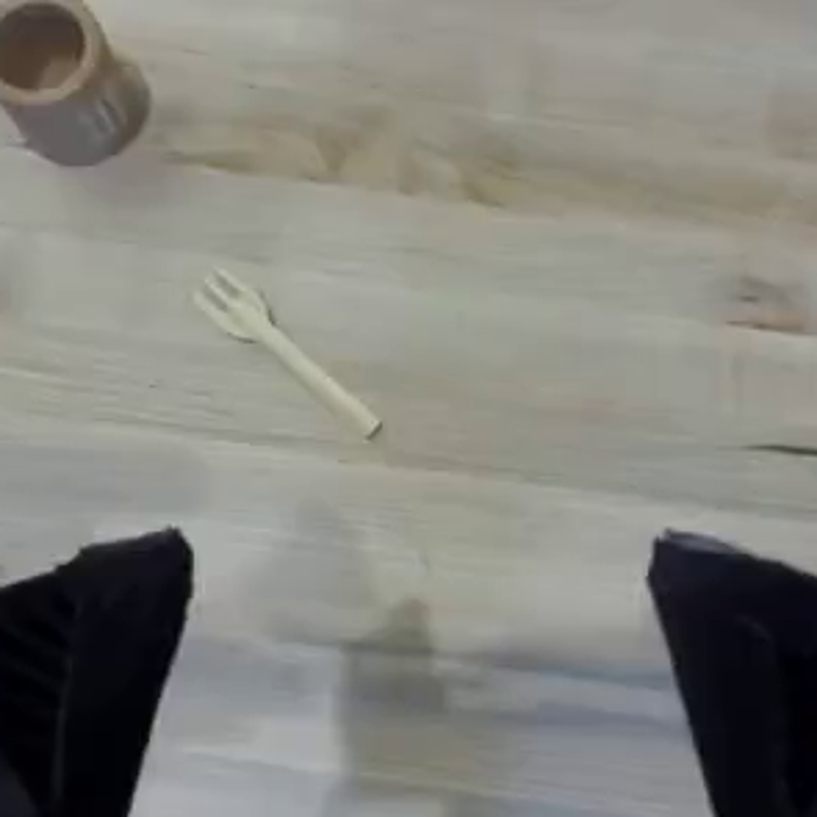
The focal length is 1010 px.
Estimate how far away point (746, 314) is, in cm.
50.1
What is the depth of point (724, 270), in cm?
50.4
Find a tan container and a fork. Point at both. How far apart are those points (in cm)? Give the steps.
Tan container: at (62, 78), depth ~ 49.3 cm
Fork: at (289, 350), depth ~ 49.1 cm
Gap across the image ~ 17.3 cm
Depth gap = 49.3 - 49.1 = 0.2 cm
Distance = sqrt(gap across the image**2 + depth gap**2) = sqrt(17.3**2 + 0.2**2) = 17.3 cm
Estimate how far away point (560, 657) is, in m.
0.474
